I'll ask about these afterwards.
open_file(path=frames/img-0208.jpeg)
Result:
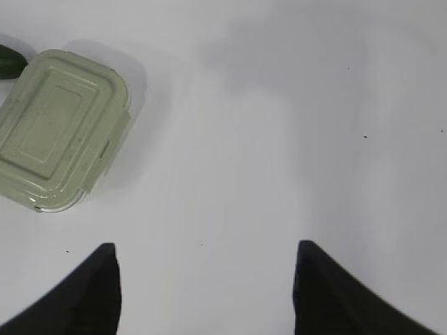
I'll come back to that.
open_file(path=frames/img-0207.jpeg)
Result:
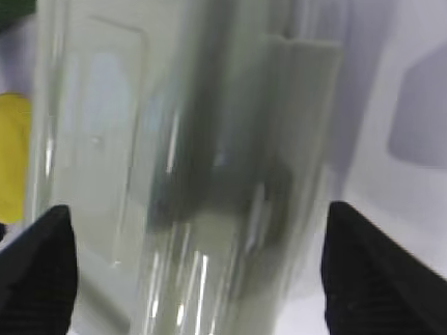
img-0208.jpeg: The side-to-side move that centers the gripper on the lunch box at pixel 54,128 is 130 mm left.
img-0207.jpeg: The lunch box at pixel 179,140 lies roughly 24 mm from the fingertips.
